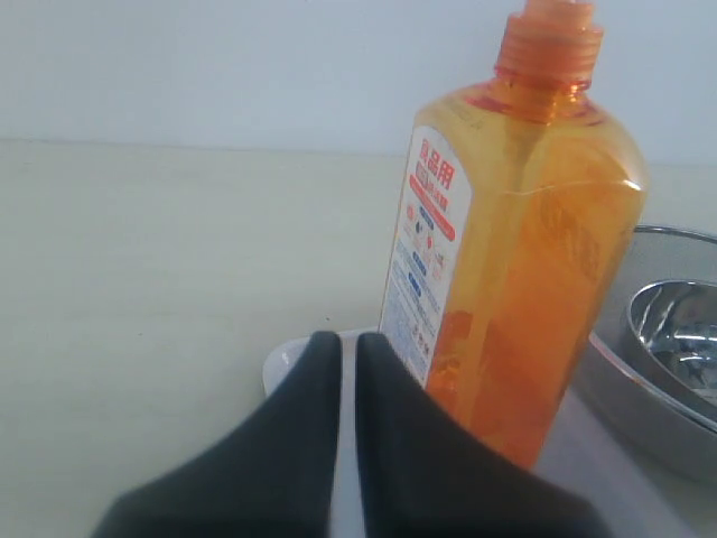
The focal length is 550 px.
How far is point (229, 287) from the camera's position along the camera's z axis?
1.488ft

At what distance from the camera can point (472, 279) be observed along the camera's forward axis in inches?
9.14

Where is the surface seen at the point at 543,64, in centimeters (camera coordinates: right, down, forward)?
(7.2, -6.9, 21.3)

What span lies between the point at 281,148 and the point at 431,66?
0.210 m

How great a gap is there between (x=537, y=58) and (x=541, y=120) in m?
0.024

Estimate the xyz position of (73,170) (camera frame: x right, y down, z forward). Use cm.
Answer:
(-30.9, -8.0, 61.0)

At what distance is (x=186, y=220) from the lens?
0.539 m

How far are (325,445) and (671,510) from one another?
0.319 meters

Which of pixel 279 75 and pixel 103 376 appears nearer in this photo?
pixel 103 376

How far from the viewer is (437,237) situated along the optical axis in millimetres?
241

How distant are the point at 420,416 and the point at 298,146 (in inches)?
25.33

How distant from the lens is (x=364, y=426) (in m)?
0.093

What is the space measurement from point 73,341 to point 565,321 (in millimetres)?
323

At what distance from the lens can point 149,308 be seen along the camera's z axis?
42.2cm

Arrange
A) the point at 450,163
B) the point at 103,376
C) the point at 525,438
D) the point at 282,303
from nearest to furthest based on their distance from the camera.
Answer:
the point at 450,163
the point at 525,438
the point at 103,376
the point at 282,303

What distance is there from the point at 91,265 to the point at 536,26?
397 mm

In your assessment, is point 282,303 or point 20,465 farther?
point 282,303

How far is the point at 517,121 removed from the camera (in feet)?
0.727

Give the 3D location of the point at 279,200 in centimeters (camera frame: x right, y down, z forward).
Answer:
(-8.2, -4.7, 59.0)

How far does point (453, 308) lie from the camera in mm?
242

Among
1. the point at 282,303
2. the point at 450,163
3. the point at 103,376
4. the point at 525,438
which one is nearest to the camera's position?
the point at 450,163

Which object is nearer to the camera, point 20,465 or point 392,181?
point 20,465

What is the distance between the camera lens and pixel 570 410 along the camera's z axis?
1.200ft
